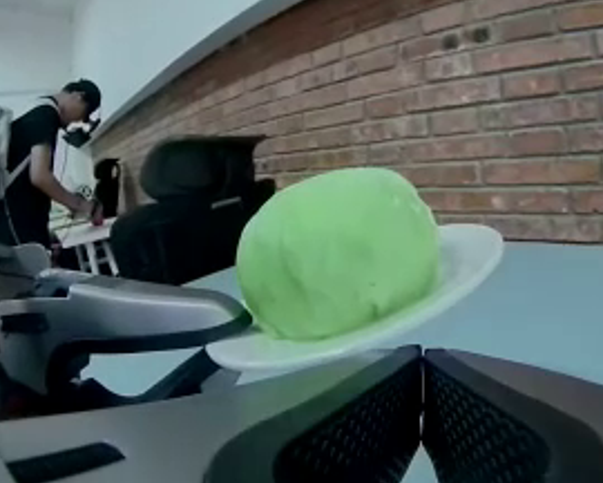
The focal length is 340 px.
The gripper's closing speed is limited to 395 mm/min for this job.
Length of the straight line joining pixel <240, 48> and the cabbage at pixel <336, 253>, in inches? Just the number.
48.8
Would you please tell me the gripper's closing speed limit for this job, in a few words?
395 mm/min
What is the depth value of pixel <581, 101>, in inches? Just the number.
15.9
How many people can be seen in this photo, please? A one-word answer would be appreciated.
One
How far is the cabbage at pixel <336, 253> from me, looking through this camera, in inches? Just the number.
4.6
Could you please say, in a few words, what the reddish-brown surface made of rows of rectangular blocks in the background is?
A brick wall
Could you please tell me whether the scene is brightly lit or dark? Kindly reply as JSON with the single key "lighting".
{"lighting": "brightly lit"}
